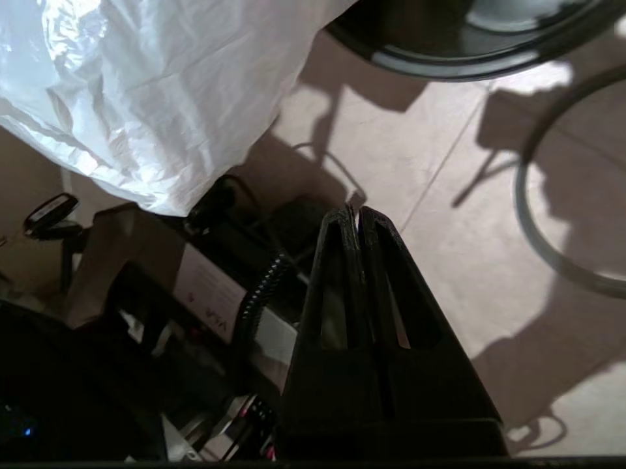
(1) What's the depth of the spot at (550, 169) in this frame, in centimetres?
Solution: about 46.8 cm
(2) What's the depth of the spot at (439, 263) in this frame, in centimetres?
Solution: about 57.8 cm
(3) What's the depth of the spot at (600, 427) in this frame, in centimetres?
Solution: about 53.8 cm
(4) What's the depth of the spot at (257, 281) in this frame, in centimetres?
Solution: about 42.4 cm
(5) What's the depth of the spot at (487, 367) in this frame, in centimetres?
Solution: about 59.4 cm
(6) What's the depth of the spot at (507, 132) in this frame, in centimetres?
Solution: about 47.8 cm
